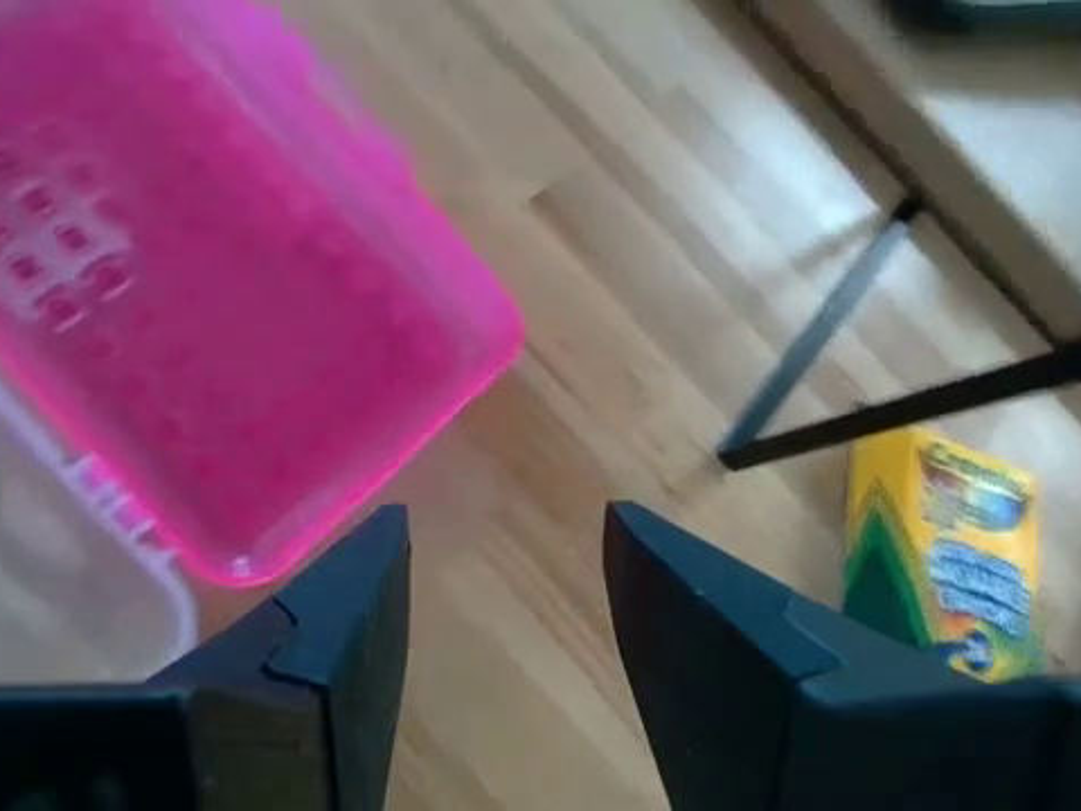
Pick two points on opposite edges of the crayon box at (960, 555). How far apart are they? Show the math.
Physical size ≈ 7.9 cm
Opposite edges: (845, 555), (1037, 555)
Size in the image = 1037 − 845 = 192 px
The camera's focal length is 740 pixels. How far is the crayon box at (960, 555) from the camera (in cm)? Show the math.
Distance from the camera = focal length × physical size ÷ size in the image = 740 × 7.9 ÷ 192 = 30.4 cm
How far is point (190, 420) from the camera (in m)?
0.237
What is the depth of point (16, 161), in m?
0.241
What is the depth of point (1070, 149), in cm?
17.6
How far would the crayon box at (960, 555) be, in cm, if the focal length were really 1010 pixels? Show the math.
Distance from the camera = focal length × physical size ÷ size in the image = 1010 × 7.9 ÷ 192 = 41.6 cm
